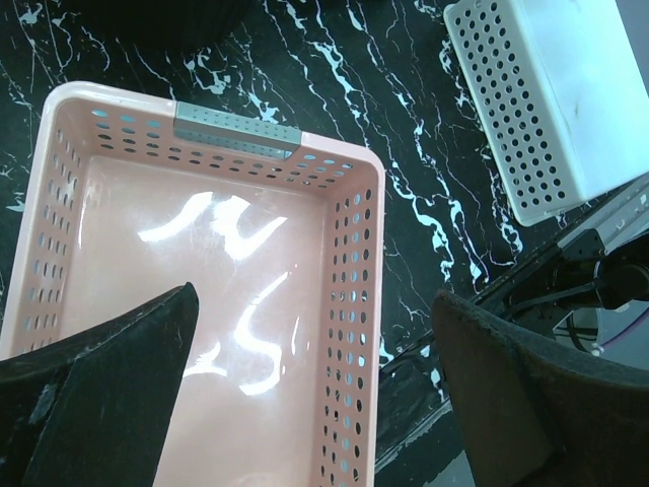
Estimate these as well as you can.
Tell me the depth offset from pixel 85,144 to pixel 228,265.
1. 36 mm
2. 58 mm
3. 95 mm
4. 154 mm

2

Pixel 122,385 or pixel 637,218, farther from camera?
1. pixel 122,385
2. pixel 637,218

2

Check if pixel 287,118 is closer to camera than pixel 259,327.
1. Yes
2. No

2

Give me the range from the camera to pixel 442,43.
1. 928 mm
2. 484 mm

2

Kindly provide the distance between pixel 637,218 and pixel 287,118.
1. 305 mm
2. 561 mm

2

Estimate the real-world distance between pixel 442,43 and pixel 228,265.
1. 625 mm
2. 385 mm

2

